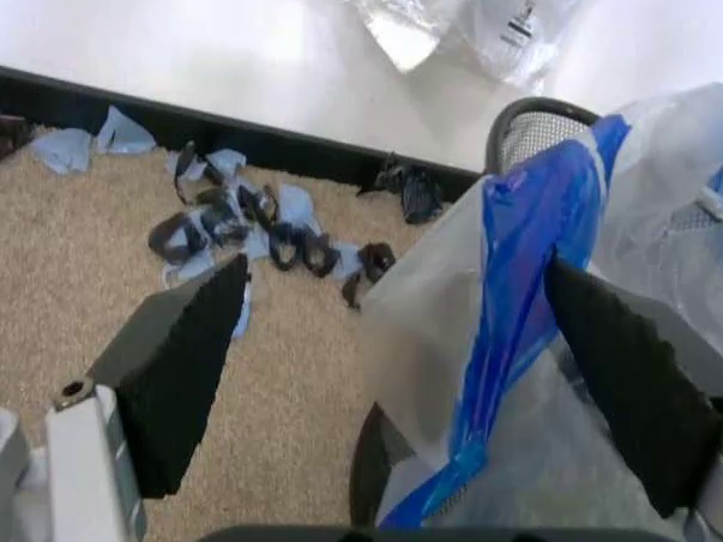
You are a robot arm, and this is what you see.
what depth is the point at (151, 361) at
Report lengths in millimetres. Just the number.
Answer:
80
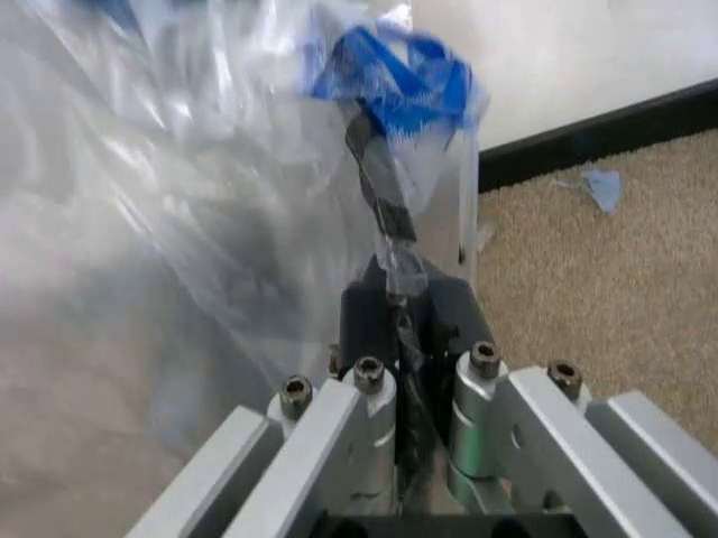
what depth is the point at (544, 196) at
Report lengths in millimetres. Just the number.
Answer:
460
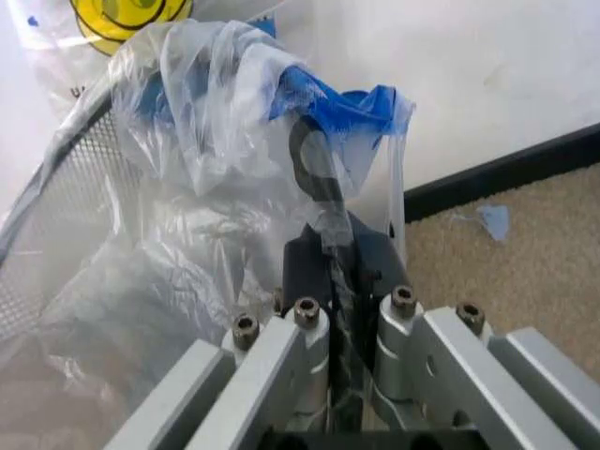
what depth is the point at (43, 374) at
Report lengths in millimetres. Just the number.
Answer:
180
